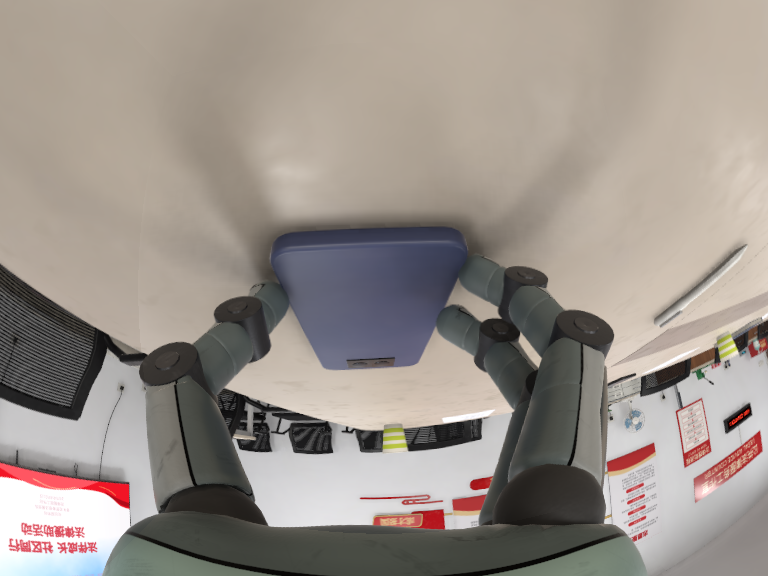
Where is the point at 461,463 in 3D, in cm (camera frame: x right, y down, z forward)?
(78.0, 176.7, 274.5)

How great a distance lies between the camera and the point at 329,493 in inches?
109.71

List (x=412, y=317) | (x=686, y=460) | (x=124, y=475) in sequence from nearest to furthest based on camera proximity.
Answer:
(x=412, y=317)
(x=124, y=475)
(x=686, y=460)

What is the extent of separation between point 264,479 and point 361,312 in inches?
149.18

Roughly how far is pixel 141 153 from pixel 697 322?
2.048 feet

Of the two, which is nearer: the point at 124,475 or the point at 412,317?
the point at 412,317

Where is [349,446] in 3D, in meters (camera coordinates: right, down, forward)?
(-0.366, 1.683, 3.018)

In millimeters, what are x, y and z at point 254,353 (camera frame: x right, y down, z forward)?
(-46, 23, 103)

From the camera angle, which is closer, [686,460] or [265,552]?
[265,552]

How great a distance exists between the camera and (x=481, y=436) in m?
2.755

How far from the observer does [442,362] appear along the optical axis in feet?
0.889

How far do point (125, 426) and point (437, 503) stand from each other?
312.0 cm

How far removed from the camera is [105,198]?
7.7 cm

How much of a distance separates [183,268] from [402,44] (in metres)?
0.122

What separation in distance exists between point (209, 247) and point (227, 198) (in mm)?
30

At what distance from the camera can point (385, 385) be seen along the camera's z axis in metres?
0.338

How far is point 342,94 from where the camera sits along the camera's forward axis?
6.4 centimetres

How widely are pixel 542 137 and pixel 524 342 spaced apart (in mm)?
205

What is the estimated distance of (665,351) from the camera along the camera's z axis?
0.481 meters

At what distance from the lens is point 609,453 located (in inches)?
95.01

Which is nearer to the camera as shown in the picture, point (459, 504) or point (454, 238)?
point (454, 238)

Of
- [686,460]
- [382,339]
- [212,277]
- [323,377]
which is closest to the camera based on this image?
[212,277]

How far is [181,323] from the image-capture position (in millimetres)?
168
